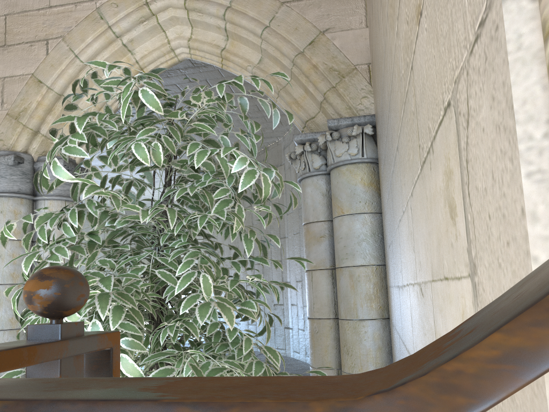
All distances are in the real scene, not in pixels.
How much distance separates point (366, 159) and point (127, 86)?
4.37 feet

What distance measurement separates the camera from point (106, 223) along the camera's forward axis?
1.12 meters

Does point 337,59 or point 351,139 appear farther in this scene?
point 337,59

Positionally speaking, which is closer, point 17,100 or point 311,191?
point 311,191

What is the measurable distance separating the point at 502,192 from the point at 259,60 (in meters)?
2.46

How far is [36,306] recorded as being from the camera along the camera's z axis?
338 millimetres

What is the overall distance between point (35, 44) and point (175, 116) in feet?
6.77

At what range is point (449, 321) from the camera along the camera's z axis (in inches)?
17.1

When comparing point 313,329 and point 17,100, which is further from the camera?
point 17,100

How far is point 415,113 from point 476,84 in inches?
12.7

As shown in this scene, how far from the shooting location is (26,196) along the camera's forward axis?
2.56 metres

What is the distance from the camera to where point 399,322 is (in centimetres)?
128

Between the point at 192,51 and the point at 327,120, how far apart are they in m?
0.98

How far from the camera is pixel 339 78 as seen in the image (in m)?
2.26

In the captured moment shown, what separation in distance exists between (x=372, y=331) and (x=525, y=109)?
6.29 ft

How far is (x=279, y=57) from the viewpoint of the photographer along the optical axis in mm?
2413

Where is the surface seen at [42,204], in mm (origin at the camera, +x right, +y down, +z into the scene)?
(-1280, -129, 2617)

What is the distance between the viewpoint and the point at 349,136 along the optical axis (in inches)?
85.0

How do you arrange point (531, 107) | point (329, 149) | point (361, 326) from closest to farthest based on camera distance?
point (531, 107) < point (361, 326) < point (329, 149)

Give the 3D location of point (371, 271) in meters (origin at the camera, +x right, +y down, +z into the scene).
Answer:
(0.42, 0.19, 2.07)

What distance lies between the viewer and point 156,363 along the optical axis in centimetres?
111

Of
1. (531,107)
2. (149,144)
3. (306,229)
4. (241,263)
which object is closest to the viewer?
(531,107)

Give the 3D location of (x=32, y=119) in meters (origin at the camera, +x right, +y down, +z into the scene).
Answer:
(-1.31, -0.59, 2.57)
